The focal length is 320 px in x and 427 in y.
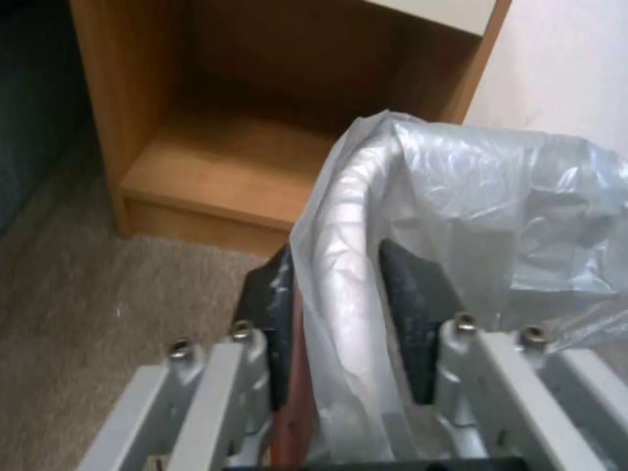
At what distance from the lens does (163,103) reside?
481 millimetres

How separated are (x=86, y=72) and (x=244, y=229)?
213 mm

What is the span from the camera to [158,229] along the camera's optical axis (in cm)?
43.1

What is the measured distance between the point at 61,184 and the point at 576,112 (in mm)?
964

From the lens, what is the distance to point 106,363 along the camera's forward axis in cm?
33.8

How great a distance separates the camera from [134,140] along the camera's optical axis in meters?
0.414

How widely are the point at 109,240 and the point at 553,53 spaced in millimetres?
812

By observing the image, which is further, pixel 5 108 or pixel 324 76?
pixel 324 76

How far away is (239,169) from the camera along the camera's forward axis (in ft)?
1.493

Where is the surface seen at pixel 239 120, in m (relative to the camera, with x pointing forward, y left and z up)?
(0.527, 0.124, 0.149)

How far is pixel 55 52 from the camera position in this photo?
1.413 feet

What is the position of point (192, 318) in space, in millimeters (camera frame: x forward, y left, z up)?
(385, 147, -71)

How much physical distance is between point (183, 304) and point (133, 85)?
214mm

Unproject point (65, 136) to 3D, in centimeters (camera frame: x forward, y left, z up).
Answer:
(47.5, 37.7, 11.9)

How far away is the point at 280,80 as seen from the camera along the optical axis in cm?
61.5

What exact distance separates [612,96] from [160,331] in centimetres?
90.7

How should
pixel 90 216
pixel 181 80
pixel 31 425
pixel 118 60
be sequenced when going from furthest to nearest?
pixel 181 80 > pixel 90 216 > pixel 118 60 > pixel 31 425

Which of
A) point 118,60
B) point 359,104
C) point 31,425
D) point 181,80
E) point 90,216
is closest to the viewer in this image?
point 31,425

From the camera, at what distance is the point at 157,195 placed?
40.1 cm

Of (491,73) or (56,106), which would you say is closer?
(56,106)

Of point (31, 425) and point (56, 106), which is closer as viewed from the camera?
point (31, 425)

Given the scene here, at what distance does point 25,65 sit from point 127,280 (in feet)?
0.771

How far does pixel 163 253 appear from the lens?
425 millimetres
